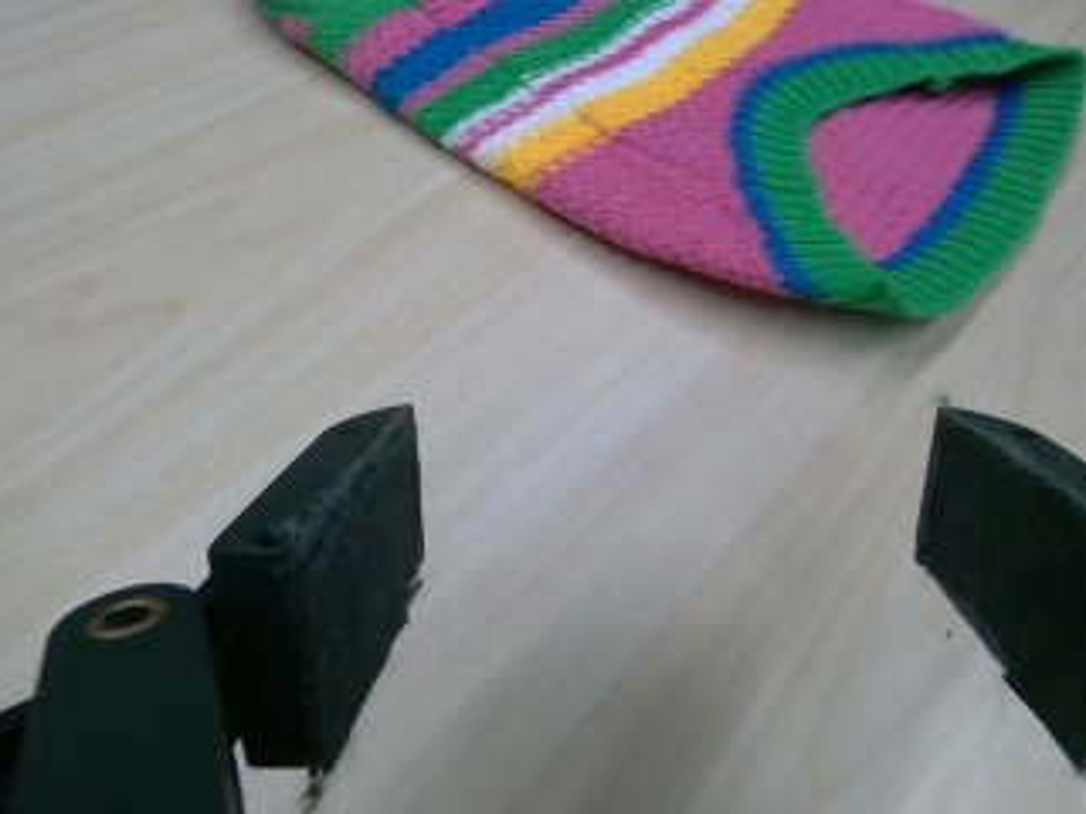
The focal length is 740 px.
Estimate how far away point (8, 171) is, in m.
0.19
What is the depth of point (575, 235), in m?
0.19
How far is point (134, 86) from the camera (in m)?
0.21
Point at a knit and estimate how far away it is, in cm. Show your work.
Position in the image: (806, 144)
Opposite edges: (328, 62), (1051, 183)
Size in pixels = sqrt((1051 - 328)**2 + (183 - 62)**2) = 733 px
Real size ~ 21.3 cm
Distance from the camera = focal length * real size / size in pixels = 740 * 21.3 / 733 = 21.5 cm
